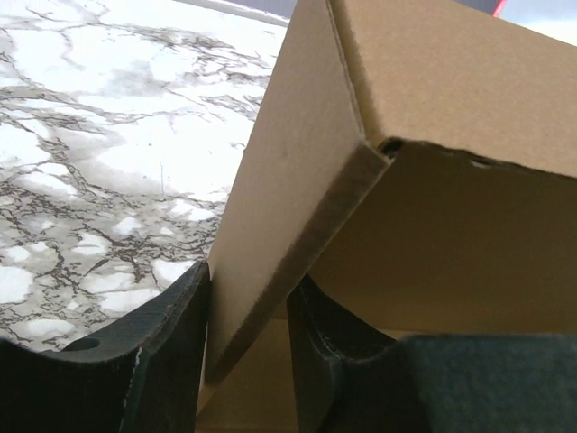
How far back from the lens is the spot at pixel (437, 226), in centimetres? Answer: 17.9 centimetres
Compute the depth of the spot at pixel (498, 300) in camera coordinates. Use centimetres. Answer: 24.5 centimetres
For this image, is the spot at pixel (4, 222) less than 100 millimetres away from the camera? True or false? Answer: False
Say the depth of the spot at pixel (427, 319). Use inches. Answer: 10.0 inches
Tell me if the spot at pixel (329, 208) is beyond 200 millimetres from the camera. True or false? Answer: False
